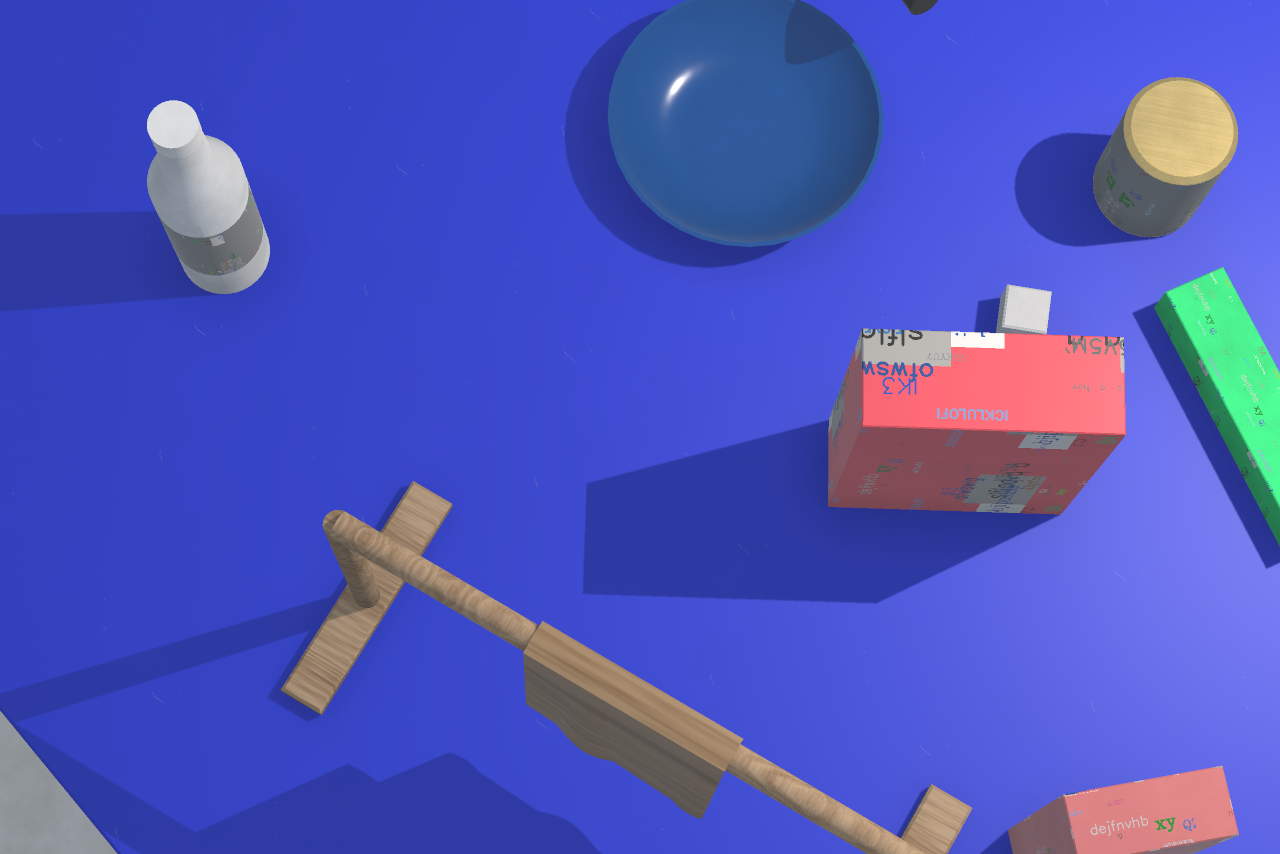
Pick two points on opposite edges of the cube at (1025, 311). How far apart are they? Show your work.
Real size ≈ 3.3 cm
Edges: (999, 308), (1048, 314)
Size in pixels = √((1048 - 999)² + (314 - 308)²) = 49 px
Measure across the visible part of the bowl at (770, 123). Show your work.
Real size ≈ 18.4 cm
Edges: (608, 123), (882, 123)
Size in pixels = 882 - 608 = 274 px
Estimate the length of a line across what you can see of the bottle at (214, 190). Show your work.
Real size ≈ 5.8 cm
Edges: (158, 214), (246, 178)
Size in pixels = √((246 - 158)² + (214 - 178)²) = 95 px
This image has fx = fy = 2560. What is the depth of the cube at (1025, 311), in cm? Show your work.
Distance from the camera = focal length × real size / size in pixels = 2560 × 3.3 / 49 = 172.4 cm
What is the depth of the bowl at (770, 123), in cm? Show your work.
Distance from the camera = focal length × real size / size in pixels = 2560 × 18.4 / 274 = 171.9 cm
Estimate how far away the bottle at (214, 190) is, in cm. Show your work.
Distance from the camera = focal length × real size / size in pixels = 2560 × 5.8 / 95 = 156.3 cm
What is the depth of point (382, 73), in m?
1.755
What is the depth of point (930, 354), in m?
1.495
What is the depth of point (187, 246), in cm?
162.2
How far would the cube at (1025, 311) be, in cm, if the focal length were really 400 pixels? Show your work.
Distance from the camera = focal length × real size / size in pixels = 400 × 3.3 / 49 = 26.9 cm
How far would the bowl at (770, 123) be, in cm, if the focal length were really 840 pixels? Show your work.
Distance from the camera = focal length × real size / size in pixels = 840 × 18.4 / 274 = 56.4 cm
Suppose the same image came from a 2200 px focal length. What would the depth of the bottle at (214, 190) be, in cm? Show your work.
Distance from the camera = focal length × real size / size in pixels = 2200 × 5.8 / 95 = 134.3 cm
